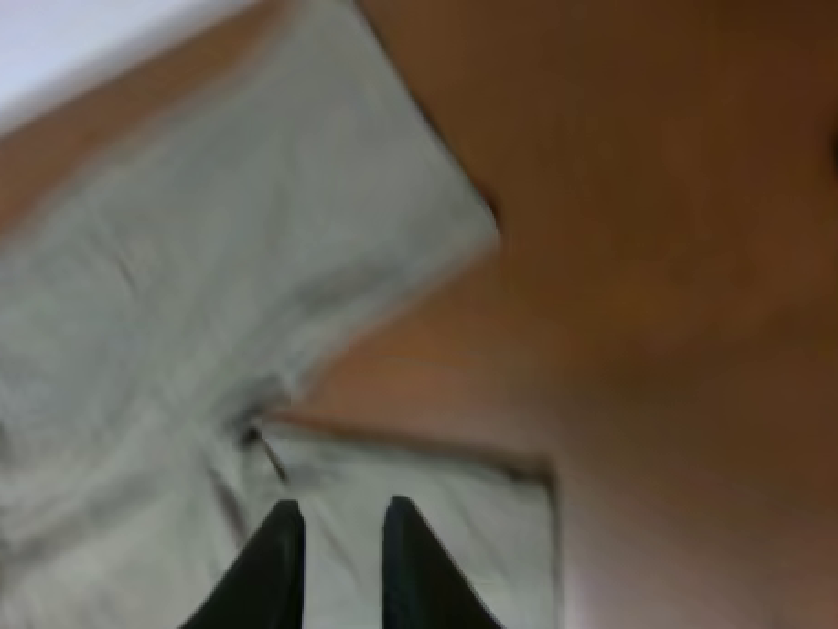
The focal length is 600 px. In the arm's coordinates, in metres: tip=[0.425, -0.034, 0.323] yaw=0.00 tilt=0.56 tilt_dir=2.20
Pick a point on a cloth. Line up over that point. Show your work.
Cloth: pixel (282, 209)
Spot straight below the gripper: (515, 387)
Error right in the image ≈ -0.175 m
Error up in the image ≈ 0.133 m
Image right, in the arm's axes = (cos(yaw), sin(yaw)) = (cos(0.00), sin(0.00)) = (1.000, 0.000)
Image up, in the arm's axes = (-sin(yaw), cos(yaw)) = (0.000, 1.000)
Move = error right · image right + error up · image up = -0.175 · (1.000, 0.000) + 0.133 · (0.000, 1.000) = (-0.175, 0.133) m
Target = tip + move = (0.425, -0.034) + (-0.175, 0.133) = (0.250, 0.099) m
Distance to move = √((-0.175)² + 0.133²) = 0.220 m
Lined up before the move (within 0.02 m)? 0.220 ≥ 0.02, so no
